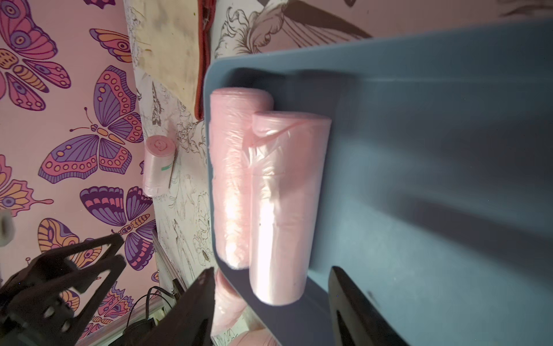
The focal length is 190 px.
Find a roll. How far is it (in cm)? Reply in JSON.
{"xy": [235, 102], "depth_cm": 13.0}
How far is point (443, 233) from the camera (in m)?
0.095
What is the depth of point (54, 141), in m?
0.452
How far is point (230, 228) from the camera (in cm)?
15.9
